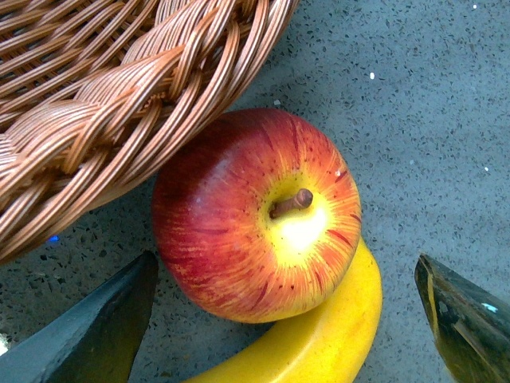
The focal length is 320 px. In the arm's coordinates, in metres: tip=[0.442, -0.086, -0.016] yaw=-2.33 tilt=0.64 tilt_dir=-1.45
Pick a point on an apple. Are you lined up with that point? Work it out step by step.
Apple: pixel (255, 215)
Going straight down, the gripper lands at: (282, 262)
Offset right in the image ≈ -0.013 m
Offset up in the image ≈ 0.017 m
Image right, in the arm's axes = (cos(yaw), sin(yaw)) = (cos(-2.33), sin(-2.33)) = (-0.688, -0.725)
Image up, in the arm's axes = (-sin(yaw), cos(yaw)) = (0.725, -0.688)
Move = offset right × image right + offset up × image up = -0.013 × (-0.688, -0.725) + 0.017 × (0.725, -0.688) = (0.021, -0.002) m
Target = tip + move = (0.442, -0.086) + (0.021, -0.002) = (0.463, -0.088) m
Length of the move = √(0.021² + (-0.002)²) = 0.021 m
Lined up (within 0.02 m)? 0.021 ≥ 0.02, so no
